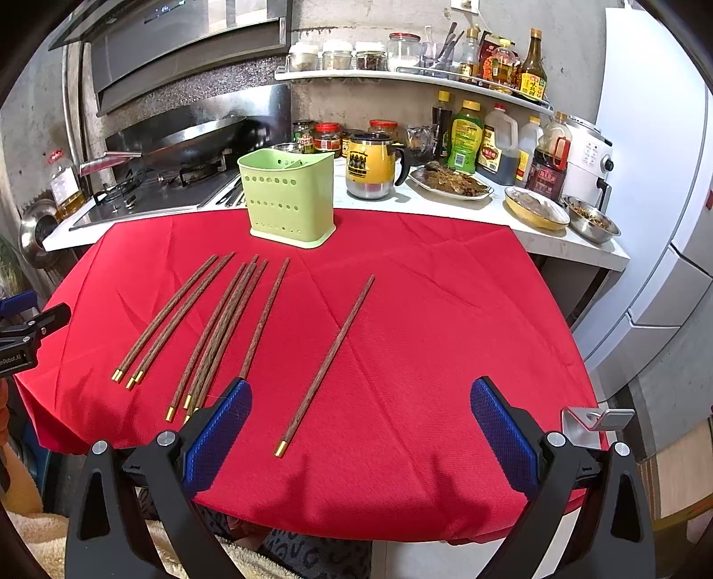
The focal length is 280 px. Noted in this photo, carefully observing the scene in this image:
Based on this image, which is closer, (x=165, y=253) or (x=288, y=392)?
(x=288, y=392)

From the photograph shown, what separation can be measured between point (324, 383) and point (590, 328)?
3.146 feet

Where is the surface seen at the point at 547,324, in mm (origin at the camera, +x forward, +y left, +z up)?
(316, -260, -27)

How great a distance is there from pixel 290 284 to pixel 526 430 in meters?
0.33

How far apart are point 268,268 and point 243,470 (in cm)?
27.1

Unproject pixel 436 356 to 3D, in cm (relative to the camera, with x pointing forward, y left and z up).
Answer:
(28.4, -8.2, -5.5)

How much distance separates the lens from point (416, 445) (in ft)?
0.71

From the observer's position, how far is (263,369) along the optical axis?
265 millimetres

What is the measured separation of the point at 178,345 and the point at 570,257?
80.9 centimetres

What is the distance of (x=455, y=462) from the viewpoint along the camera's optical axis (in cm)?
20.4

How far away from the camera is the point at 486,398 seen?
3.77 inches

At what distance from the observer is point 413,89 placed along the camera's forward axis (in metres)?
0.63

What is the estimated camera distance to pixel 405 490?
0.618ft

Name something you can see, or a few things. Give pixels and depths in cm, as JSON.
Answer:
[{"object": "white counter", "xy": [512, 222], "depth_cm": 52.8}, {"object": "single chopstick", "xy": [329, 356], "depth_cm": 27.7}]

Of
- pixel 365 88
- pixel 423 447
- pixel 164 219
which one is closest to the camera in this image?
pixel 423 447

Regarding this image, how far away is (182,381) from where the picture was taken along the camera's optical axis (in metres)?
0.24

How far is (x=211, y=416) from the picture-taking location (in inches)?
3.12

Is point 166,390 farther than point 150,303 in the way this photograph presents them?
No
